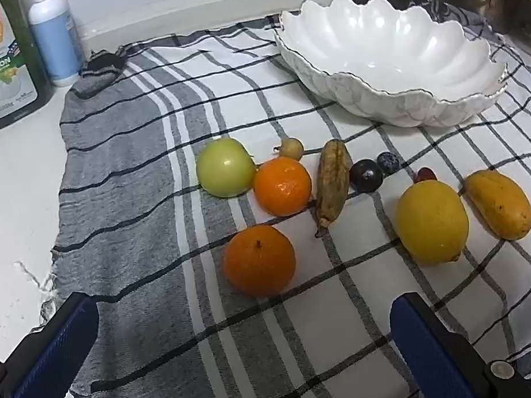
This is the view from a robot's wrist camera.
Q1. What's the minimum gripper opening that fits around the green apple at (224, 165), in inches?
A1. Around 1.8in across.

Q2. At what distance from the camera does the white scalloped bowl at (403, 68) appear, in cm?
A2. Roughly 42.4cm.

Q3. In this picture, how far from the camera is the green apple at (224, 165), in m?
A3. Roughly 0.271m.

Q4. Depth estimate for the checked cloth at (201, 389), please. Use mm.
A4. The depth is 195mm.

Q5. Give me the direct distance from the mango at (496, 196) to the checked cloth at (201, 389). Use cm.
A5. The distance is about 26.7cm.

